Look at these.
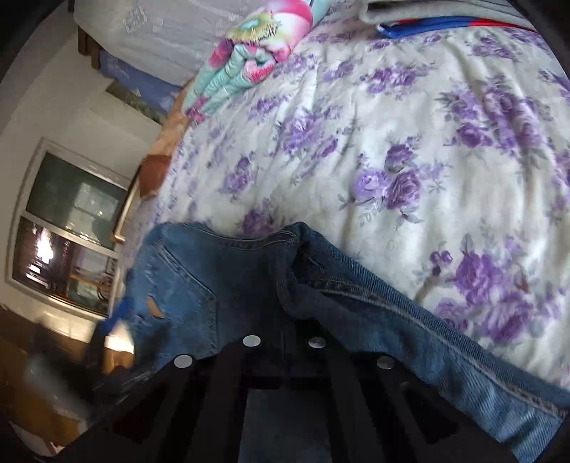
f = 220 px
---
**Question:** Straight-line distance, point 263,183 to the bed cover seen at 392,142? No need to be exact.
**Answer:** 0.11 m

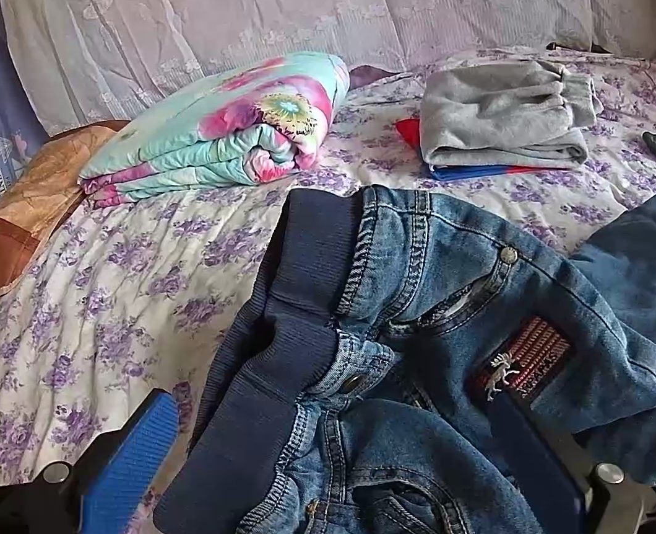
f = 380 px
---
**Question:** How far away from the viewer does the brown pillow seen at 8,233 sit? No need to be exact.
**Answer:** 0.48 m

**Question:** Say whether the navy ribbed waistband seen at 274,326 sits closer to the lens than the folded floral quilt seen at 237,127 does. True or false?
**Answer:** True

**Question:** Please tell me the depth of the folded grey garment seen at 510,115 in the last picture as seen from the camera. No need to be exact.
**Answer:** 0.41 m

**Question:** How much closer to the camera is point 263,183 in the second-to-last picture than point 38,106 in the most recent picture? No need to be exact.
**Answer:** 0.63 m

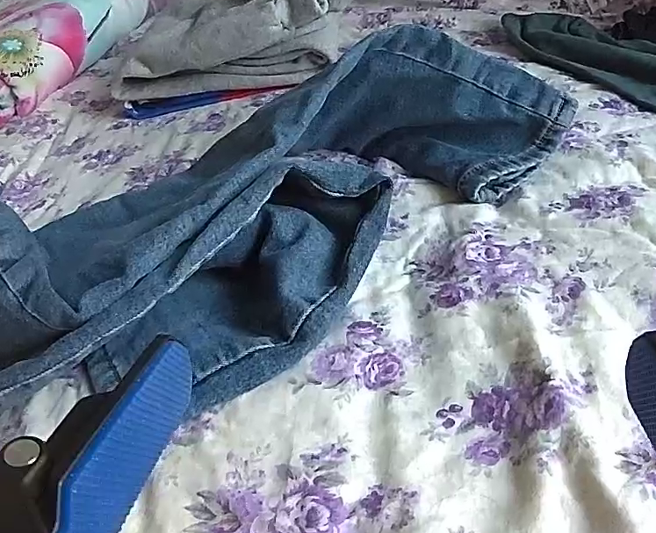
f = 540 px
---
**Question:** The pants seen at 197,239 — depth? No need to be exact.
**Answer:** 0.24 m

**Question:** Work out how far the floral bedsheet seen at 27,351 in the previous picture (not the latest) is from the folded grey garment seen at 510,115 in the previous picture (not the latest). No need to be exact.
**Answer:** 0.64 m

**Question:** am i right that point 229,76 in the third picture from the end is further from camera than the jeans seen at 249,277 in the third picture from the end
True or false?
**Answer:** True

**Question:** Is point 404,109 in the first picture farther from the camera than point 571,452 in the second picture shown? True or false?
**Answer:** True

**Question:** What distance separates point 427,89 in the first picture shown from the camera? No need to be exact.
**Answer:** 0.10 m

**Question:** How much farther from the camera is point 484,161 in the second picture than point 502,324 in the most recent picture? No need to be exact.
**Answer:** 0.21 m

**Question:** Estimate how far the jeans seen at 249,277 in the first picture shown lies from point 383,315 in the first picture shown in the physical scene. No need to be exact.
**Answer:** 0.08 m

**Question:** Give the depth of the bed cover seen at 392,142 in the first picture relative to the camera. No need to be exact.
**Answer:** 0.11 m

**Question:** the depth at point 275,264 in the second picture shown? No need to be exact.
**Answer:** 0.21 m

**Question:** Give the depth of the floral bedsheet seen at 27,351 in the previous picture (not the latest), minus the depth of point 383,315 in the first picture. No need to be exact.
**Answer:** 0.24 m

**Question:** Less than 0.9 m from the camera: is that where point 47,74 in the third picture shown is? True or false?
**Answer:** True

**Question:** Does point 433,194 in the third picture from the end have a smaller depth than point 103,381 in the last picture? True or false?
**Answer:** True

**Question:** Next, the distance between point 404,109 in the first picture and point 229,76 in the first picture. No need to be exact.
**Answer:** 0.37 m

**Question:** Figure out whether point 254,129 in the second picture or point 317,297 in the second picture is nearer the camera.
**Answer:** Point 317,297 in the second picture

